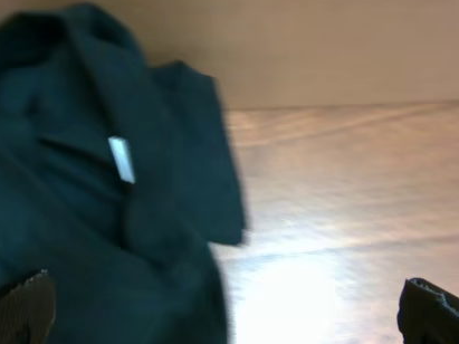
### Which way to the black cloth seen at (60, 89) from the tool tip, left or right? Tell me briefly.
Left, that's it.

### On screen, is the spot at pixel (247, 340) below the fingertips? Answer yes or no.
Yes.

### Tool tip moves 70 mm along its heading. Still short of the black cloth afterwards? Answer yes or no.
Yes.

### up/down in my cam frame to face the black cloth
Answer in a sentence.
Nudge it up.

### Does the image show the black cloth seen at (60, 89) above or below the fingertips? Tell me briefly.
In the image, the black cloth seen at (60, 89) is above the fingertips.

